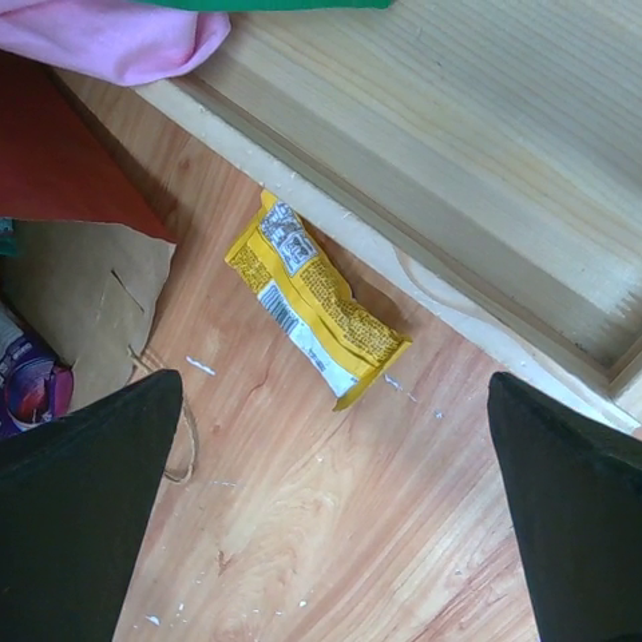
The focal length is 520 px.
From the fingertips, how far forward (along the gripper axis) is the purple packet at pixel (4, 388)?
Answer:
14.4 centimeters
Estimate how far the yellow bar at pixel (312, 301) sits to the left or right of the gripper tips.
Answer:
left 1.7 centimeters
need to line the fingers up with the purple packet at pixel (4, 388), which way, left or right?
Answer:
left
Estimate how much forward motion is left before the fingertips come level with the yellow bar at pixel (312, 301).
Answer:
11.3 centimeters
